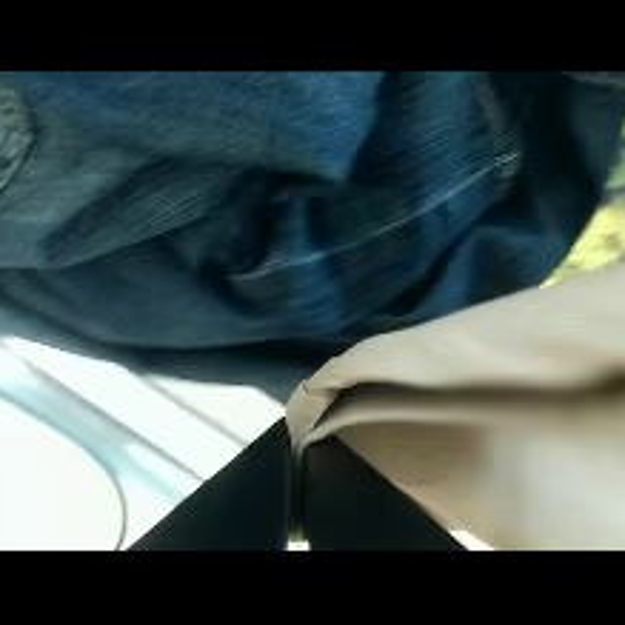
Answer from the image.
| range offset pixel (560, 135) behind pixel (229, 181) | 6.2 cm |
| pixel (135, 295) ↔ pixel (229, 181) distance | 7.0 cm |
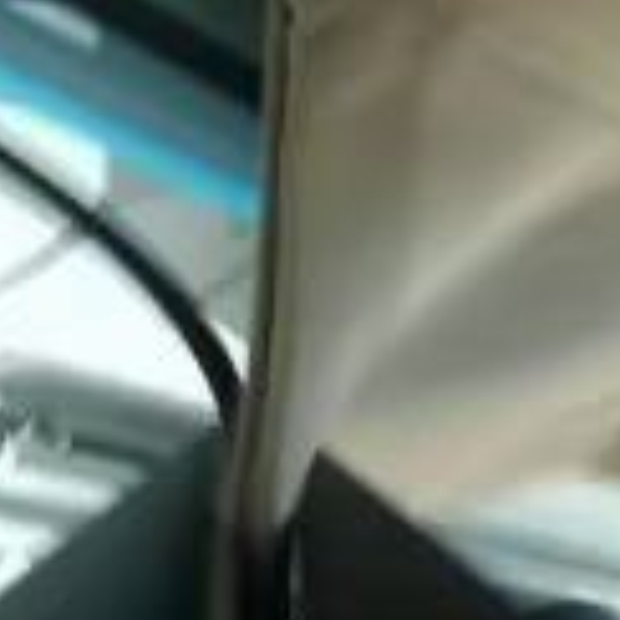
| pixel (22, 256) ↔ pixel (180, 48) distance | 4.5 cm |
